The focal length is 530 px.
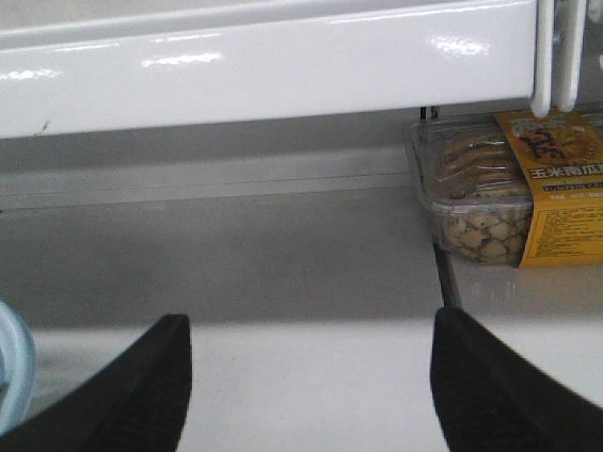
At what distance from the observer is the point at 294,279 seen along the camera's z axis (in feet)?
1.637

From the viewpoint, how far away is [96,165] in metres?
0.613

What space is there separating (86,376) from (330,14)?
1.279 feet

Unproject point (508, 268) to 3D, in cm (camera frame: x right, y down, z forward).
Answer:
(18.3, 3.7, 46.9)

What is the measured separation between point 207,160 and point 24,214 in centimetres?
24.7

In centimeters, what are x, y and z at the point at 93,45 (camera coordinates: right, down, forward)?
(-6.6, -5.7, 16.9)

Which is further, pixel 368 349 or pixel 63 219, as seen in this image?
pixel 63 219

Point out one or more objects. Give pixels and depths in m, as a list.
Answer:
- snack tray (523, 190): 0.415 m

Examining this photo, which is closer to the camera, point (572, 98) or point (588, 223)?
point (572, 98)

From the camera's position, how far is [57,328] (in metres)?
0.495

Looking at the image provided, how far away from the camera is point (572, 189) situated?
0.402m

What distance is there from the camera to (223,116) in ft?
0.563

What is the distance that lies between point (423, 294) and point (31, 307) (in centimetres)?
37.5

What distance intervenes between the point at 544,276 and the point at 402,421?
186 mm

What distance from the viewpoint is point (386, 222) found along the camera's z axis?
0.546 m

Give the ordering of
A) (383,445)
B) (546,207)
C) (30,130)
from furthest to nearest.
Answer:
(546,207), (383,445), (30,130)

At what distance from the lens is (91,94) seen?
0.175 m

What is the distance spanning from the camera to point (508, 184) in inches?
16.66
